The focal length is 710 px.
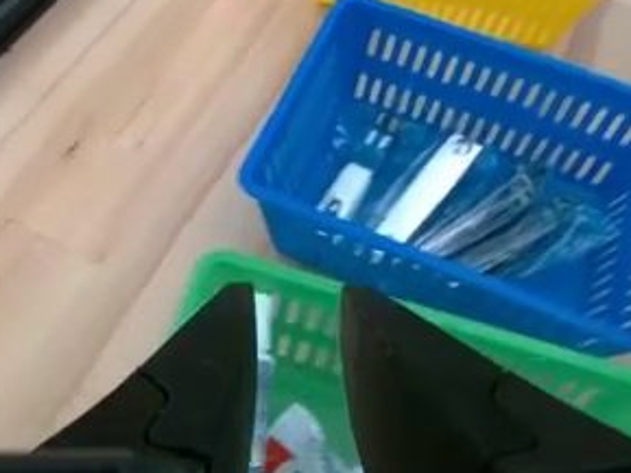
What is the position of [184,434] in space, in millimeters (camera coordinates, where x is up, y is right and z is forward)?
(-18, -12, 63)

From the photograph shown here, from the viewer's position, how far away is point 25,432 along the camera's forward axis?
250 mm

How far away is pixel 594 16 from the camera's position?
39.5cm

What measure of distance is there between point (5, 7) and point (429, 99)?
0.21 m

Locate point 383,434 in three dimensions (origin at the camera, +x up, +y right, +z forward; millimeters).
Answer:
(-24, 8, 87)

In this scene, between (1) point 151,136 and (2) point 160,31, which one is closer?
(1) point 151,136

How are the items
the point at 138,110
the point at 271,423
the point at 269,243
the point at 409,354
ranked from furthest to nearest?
the point at 138,110, the point at 269,243, the point at 271,423, the point at 409,354

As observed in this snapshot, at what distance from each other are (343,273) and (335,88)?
0.09 m

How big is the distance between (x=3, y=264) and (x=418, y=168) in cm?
18.1

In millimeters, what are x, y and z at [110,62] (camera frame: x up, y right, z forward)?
(87, -103, 340)

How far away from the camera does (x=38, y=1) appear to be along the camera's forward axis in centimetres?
34.3

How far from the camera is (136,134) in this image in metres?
0.32

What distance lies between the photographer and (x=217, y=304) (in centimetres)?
9.8

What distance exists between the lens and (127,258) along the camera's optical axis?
289 millimetres

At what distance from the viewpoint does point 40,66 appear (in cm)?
33.4

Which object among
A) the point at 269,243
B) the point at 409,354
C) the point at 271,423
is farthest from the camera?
the point at 269,243

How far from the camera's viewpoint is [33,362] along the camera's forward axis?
0.26 m

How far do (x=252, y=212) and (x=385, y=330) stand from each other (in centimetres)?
22.2

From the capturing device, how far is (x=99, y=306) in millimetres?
277

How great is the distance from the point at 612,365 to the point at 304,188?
139mm

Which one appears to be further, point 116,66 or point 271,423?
point 116,66

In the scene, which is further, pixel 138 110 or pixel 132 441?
pixel 138 110

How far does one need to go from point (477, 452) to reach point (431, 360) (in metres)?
0.02
